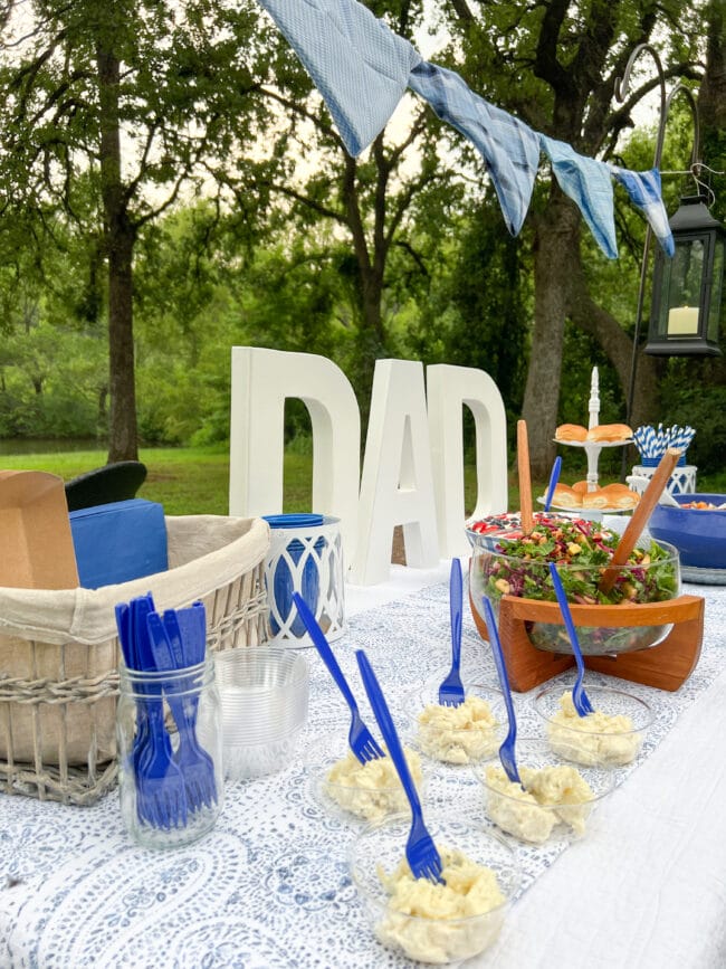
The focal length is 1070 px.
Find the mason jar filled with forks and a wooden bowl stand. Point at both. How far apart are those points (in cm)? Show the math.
Mason jar filled with forks: at (170, 753), depth ~ 89.2 cm
Wooden bowl stand: at (621, 665), depth ~ 126.3 cm
Offset across the image ~ 46.6 cm
Depth offset = 126.3 - 89.2 = 37.1 cm
Straight-line distance = sqrt(offset across the image**2 + depth offset**2) = sqrt(46.6**2 + 37.1**2) = 59.6 cm
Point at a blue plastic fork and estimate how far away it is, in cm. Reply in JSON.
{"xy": [158, 746], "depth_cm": 88.7}
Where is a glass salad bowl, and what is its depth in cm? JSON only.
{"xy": [576, 581], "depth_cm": 121.4}
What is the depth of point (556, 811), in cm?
92.4
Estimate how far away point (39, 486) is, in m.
1.07
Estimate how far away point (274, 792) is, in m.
0.99
